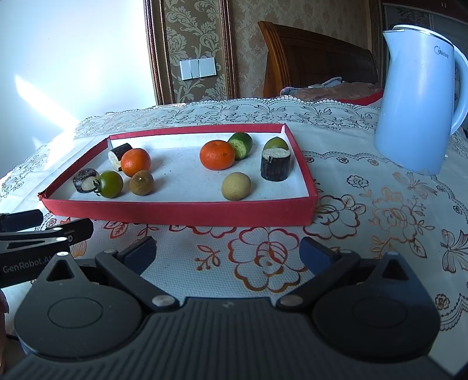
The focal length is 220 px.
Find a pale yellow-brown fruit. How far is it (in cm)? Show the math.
Location: (235, 186)
Edge pixels: (221, 186), (251, 186)
Span in pixels = 251 - 221 = 30 px
Real span ≈ 3.1 cm
Depth = focal length × real span / span in pixels = 220 × 3.1 / 30 = 22.7 cm
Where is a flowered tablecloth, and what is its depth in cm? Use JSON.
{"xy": [262, 263], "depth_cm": 16.4}
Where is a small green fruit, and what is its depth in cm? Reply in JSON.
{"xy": [275, 144], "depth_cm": 26.4}
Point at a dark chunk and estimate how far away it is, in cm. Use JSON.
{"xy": [275, 164], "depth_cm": 23.6}
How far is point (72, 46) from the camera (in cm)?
57.5
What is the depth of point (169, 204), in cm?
18.2
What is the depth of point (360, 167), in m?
0.263
